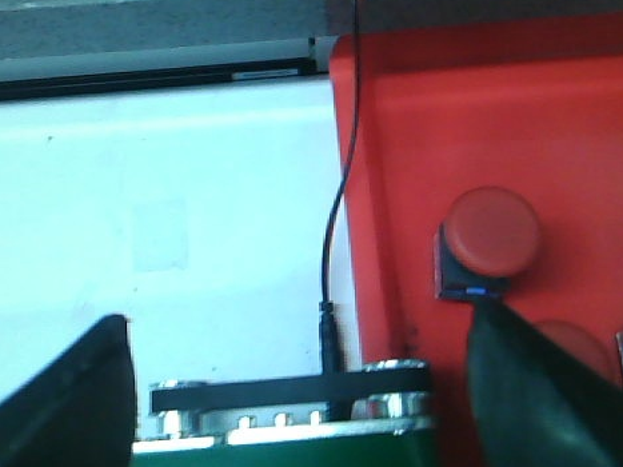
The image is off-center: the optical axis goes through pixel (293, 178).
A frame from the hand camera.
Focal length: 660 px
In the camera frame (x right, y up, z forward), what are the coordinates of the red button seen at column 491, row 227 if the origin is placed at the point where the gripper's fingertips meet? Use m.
[0.076, 0.012, 0.146]
